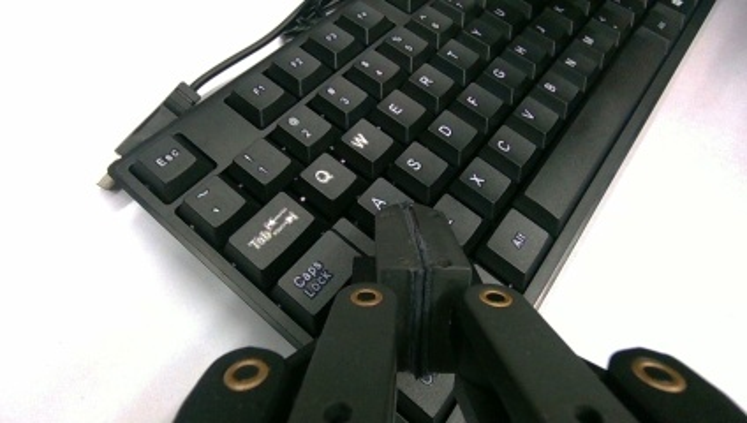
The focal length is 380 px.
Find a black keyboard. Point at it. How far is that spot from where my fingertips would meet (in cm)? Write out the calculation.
Where the fingertips would meet: pixel (406, 237), depth: about 11.4 cm
Black keyboard: pixel (462, 106), depth: about 14.0 cm
Ahead = object depth - fingertip depth = 14.0 - 11.4 = 2.6 cm
Right of the fingertips: about 2.3 cm
Down from the fingertips: about -4.6 cm
Total distance = sqrt(ahead^2 + right^2 + down^2) = sqrt(2.6^2 + 2.3^2 + (-4.6)^2) = 5.8 cm
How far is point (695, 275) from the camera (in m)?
0.137
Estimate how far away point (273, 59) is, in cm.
14.5
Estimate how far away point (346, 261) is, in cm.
10.9
